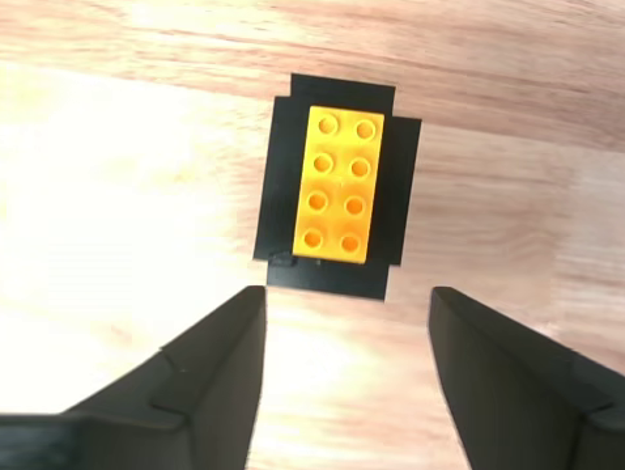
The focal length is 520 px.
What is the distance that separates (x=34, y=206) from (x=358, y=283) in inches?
6.42

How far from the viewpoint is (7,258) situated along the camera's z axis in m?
0.25

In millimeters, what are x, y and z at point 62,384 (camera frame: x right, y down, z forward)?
(-126, 75, 260)

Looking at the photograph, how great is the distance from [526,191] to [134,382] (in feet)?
0.73

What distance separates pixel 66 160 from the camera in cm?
24.7

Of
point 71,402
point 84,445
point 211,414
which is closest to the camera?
point 84,445

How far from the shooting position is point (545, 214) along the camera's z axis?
24.7 cm

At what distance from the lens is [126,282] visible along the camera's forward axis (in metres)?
0.25

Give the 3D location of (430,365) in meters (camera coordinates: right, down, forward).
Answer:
(0.058, 0.064, 0.256)

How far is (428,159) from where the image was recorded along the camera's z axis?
0.803 ft

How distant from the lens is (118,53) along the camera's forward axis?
24.1 centimetres

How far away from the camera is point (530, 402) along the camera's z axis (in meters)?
0.07

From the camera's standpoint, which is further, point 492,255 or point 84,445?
point 492,255

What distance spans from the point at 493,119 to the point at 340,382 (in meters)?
0.15

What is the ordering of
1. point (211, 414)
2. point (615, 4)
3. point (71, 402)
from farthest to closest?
point (71, 402) > point (615, 4) > point (211, 414)

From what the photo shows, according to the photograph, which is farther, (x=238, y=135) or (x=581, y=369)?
(x=238, y=135)

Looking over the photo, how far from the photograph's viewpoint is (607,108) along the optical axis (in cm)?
24.1

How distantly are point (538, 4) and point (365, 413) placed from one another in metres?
0.21

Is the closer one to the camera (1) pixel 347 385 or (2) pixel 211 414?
(2) pixel 211 414

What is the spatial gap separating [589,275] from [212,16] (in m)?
0.22

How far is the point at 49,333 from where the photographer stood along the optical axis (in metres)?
0.26

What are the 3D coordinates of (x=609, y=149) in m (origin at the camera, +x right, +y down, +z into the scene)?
(0.141, -0.040, 0.243)

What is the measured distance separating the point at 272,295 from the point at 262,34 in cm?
12.5
